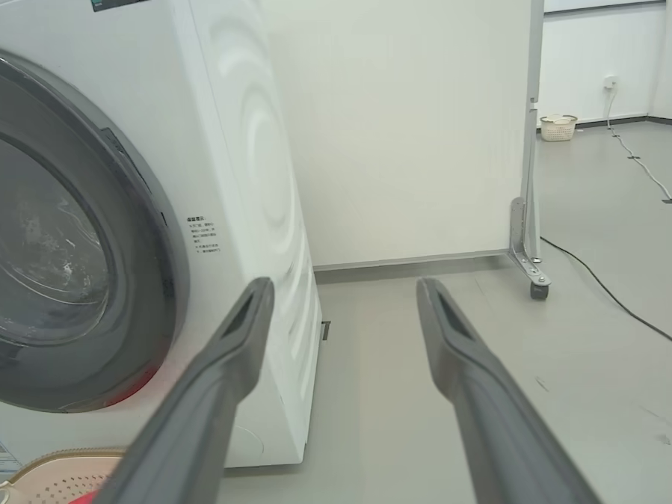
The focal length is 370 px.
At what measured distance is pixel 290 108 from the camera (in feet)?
3.189

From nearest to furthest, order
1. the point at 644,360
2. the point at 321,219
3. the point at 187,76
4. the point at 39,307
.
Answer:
the point at 187,76 < the point at 39,307 < the point at 644,360 < the point at 321,219

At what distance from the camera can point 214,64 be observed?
16.31 inches

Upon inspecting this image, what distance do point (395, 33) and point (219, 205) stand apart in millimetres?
721

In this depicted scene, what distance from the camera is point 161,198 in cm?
41.1

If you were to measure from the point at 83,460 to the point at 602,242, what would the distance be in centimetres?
148.8

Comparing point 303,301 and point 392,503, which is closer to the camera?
point 392,503

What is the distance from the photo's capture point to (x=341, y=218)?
3.624 ft

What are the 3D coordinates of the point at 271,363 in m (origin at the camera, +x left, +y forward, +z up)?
(0.092, 0.501, -0.156)

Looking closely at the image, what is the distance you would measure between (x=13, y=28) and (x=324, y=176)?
2.474 ft

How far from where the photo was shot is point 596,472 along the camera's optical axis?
0.533 metres

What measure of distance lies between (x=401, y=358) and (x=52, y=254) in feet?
2.290

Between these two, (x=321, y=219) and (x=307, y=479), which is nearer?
(x=307, y=479)

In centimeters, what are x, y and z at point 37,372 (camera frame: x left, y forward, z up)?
(41.0, 47.3, -16.4)

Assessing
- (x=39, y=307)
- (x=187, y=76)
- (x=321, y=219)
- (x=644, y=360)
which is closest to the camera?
(x=187, y=76)

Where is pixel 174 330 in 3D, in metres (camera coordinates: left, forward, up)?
(0.199, 0.437, -0.095)

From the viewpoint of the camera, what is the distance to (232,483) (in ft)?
1.989

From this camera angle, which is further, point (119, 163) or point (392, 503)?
point (392, 503)

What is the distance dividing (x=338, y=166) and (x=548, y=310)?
2.196 ft

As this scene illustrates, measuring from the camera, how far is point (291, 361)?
61.2 cm

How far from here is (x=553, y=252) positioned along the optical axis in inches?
47.84

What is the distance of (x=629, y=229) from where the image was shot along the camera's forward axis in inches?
49.89

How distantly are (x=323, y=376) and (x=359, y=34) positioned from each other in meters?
0.810
